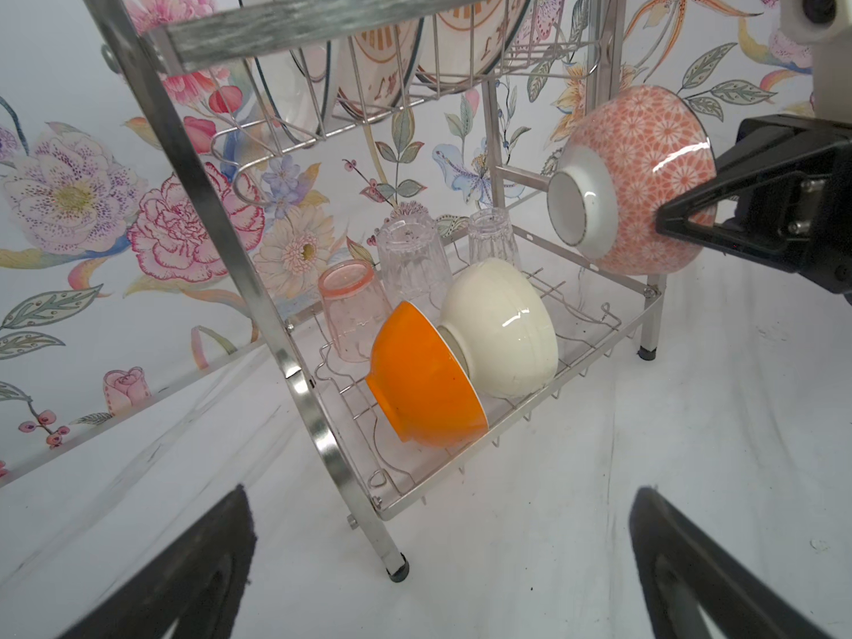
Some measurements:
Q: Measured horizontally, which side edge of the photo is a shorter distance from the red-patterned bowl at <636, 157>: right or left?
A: right
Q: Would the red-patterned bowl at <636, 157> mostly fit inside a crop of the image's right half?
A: yes
